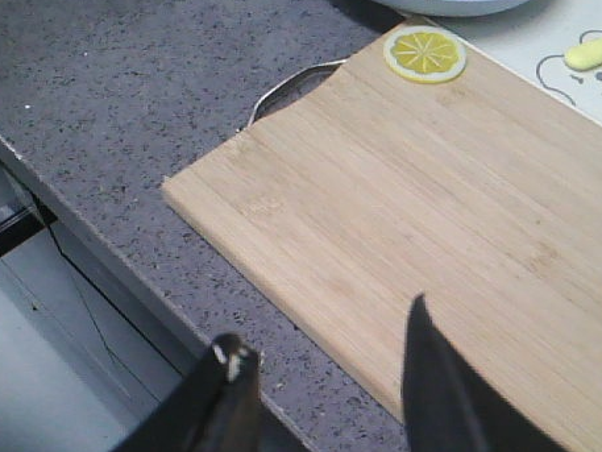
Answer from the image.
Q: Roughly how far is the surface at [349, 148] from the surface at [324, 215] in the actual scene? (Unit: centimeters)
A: 5 centimeters
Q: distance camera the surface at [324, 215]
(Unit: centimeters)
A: 37 centimeters
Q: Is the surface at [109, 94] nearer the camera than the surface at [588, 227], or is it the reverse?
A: The surface at [588, 227]
